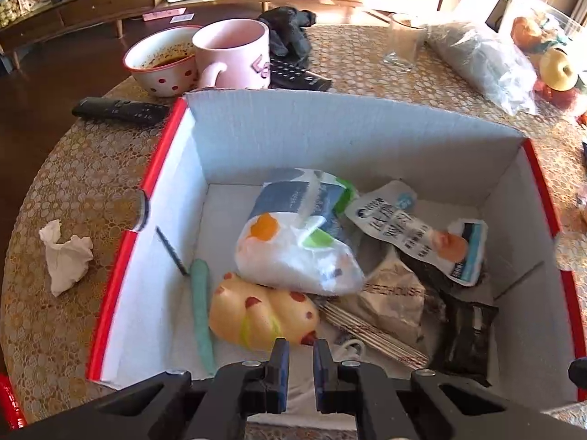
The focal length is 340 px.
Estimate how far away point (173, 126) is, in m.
0.212
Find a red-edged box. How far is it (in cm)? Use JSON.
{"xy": [551, 217], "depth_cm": 19.0}
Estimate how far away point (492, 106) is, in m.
0.401
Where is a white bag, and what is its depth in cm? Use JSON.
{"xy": [300, 254], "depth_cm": 21.5}
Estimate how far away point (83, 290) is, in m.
0.269
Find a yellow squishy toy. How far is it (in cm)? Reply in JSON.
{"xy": [259, 313], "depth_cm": 21.6}
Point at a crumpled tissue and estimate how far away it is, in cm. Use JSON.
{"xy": [65, 254], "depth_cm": 25.7}
